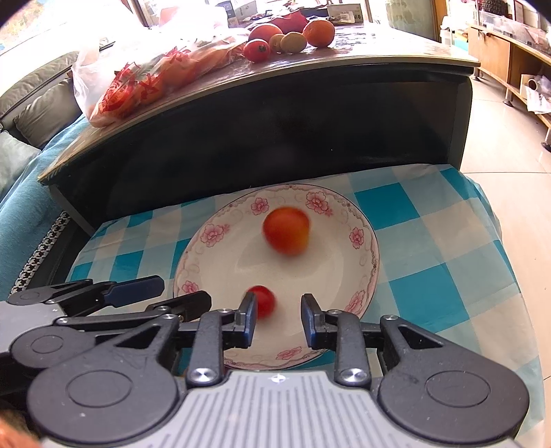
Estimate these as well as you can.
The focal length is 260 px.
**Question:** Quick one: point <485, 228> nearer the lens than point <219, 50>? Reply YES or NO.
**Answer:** YES

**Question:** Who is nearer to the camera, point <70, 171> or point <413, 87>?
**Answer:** point <413, 87>

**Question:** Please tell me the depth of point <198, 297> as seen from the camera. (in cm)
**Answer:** about 17.7 cm

